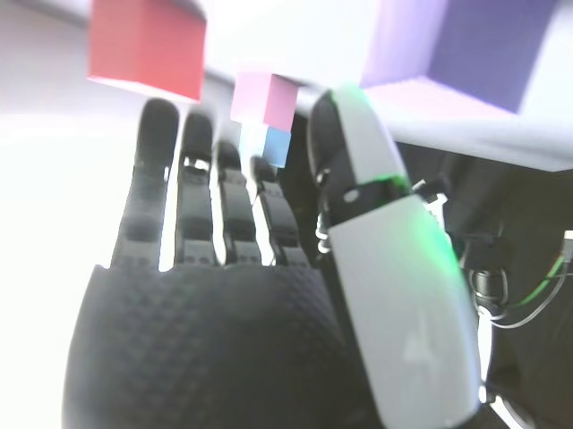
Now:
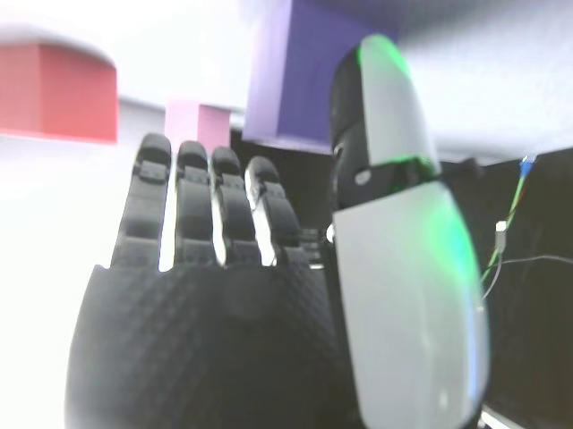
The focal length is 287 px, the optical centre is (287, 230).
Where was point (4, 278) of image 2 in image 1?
[68, 228]
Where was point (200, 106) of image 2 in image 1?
[273, 76]
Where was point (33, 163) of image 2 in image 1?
[105, 120]
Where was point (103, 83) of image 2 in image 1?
[193, 35]
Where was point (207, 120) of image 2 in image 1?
[276, 92]
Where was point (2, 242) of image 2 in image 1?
[70, 193]
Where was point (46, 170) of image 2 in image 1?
[116, 129]
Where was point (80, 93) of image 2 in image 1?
[172, 44]
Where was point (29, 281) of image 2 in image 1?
[90, 233]
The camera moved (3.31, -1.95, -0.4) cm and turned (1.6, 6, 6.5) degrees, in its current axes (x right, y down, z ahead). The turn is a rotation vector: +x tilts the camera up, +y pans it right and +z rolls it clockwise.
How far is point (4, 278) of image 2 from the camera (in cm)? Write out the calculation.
In image 1: (68, 228)
Lens distortion: too large to triangulate
Estimated depth: about 35.2 cm
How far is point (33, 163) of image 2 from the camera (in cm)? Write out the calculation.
In image 1: (105, 120)
Lens distortion: too large to triangulate
Estimated depth: about 35.5 cm
